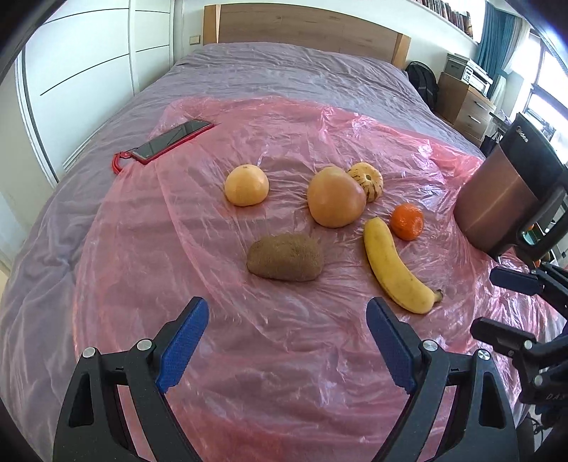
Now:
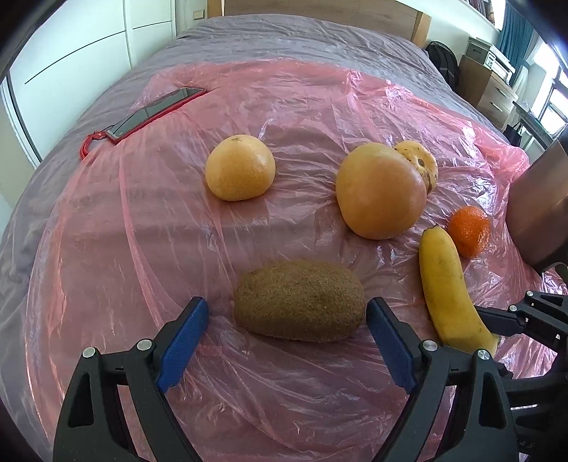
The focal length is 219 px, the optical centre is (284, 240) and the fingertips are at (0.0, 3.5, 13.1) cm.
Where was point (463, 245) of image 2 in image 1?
[400, 230]
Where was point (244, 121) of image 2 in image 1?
[246, 152]
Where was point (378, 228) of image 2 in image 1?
[332, 219]
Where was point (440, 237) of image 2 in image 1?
[376, 224]
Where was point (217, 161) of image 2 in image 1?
[232, 182]
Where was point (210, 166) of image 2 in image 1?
[228, 185]
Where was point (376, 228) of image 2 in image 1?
[331, 219]
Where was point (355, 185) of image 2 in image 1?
[316, 194]
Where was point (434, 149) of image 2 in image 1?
[385, 166]
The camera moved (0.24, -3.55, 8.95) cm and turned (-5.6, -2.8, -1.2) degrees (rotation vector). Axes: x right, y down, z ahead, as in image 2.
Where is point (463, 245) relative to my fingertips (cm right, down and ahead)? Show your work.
In image 1: (400, 230)
Lens distortion: too large to triangulate
Depth by eye: about 13.8 cm
Right of the camera: about 15.0 cm
Down from the camera: about 0.5 cm
From the fingertips = (right, down, depth) - fingertips = (15.0, 0.5, 13.8) - (0.0, 3.5, 13.1) = (15.0, -3.0, 0.7) cm
Would the fingertips close on that exact spot? no
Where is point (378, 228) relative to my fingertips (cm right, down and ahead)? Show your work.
In image 1: (332, 219)
Lens distortion: too large to triangulate
Depth by eye: about 13.3 cm
Right of the camera: about 6.1 cm
Down from the camera: about -0.8 cm
From the fingertips = (right, down, depth) - fingertips = (6.1, -0.8, 13.3) - (0.0, 3.5, 13.1) = (6.1, -4.3, 0.2) cm
Would the fingertips close on that exact spot? no
